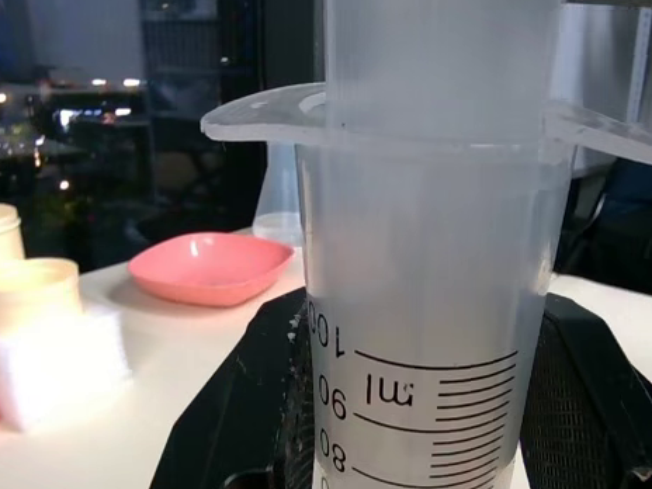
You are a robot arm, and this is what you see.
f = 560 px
Operator: I want to know how far the spot at pixel x=292, y=336 is from the camera. Measure in metres.
Robot: About 0.078 metres
Operator: The syringe at x=430, y=342 closer than 0.094 metres to the lens?
Robot: Yep
Operator: Tell me if the spot at pixel x=307, y=405 is nearer to the camera than 0.1 metres.
Robot: Yep
Operator: What distance separates the spot at pixel x=387, y=427 from the camera, in metres?
Robot: About 0.073 metres
Operator: Which of the spot at pixel x=106, y=319 and the spot at pixel x=463, y=117 is at the greater distance from the camera?
Robot: The spot at pixel x=106, y=319
Operator: the depth at the spot at pixel x=544, y=135, in metres?
Robot: About 0.067 metres
Operator: Checking: how far is the spot at pixel x=377, y=283 from my camera right now, in metres?
Robot: About 0.067 metres
